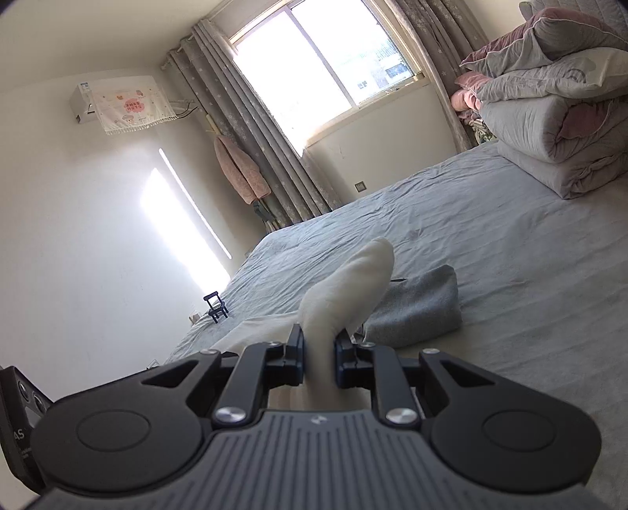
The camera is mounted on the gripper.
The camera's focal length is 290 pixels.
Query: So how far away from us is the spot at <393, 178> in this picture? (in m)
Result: Approximately 2.486 m.
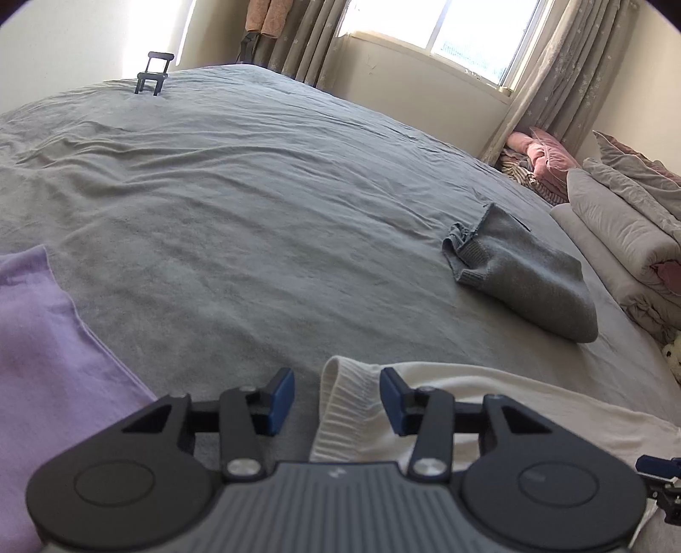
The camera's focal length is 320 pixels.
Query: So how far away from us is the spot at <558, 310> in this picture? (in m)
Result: Approximately 0.298 m.
